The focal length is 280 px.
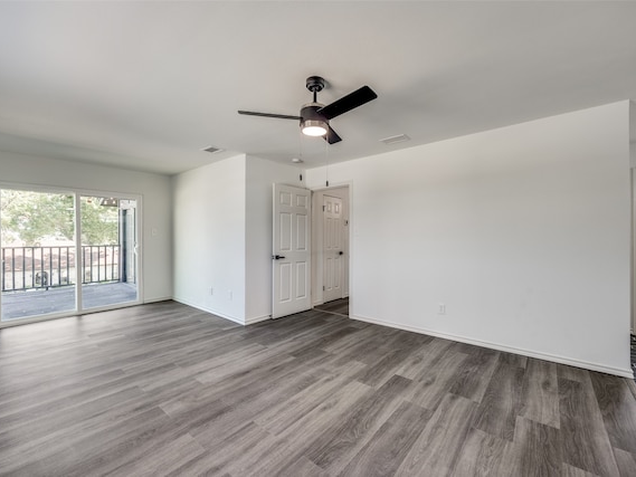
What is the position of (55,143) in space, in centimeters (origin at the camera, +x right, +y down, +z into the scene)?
(-351, -127, 387)

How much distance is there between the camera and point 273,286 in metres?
4.62

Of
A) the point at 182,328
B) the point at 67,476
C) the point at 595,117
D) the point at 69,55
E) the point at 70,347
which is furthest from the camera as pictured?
the point at 182,328

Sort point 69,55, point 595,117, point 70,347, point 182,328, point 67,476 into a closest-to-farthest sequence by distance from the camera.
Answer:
point 67,476 → point 69,55 → point 595,117 → point 70,347 → point 182,328

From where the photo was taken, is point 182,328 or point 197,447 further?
point 182,328

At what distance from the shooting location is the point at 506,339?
3185 mm

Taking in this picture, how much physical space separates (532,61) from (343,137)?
77.2 inches

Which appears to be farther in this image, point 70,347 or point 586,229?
point 70,347

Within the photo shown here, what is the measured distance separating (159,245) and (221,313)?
2257 mm

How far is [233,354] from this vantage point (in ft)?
10.6

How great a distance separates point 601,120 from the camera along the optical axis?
269cm

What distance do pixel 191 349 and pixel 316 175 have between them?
3338 millimetres

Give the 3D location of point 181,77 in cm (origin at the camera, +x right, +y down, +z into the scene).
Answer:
(-107, -127, 226)

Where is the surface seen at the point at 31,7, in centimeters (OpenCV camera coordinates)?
(-157, -127, 159)

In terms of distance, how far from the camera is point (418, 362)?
299 cm

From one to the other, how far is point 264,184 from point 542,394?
4.17 metres

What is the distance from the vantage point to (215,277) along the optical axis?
193 inches

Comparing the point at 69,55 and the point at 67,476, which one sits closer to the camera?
the point at 67,476

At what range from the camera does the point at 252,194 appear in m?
4.43

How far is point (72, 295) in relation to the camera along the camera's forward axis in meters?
4.89

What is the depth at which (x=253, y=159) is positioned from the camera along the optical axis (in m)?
4.44

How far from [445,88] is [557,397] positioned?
2733 millimetres

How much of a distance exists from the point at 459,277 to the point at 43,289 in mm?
6399
